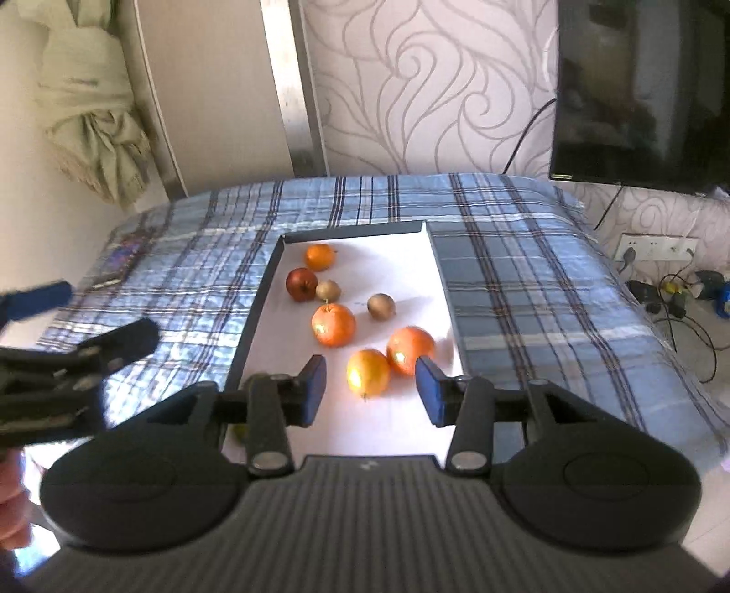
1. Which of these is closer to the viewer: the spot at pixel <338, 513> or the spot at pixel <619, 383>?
the spot at pixel <338, 513>
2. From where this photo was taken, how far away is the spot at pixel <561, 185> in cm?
around 65.8cm
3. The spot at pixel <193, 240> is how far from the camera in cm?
around 50.7cm
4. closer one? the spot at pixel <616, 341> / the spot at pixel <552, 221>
the spot at pixel <616, 341>
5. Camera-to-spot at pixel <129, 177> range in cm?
around 58.9cm
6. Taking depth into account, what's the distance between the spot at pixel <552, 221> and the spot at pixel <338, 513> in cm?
around 48.2cm
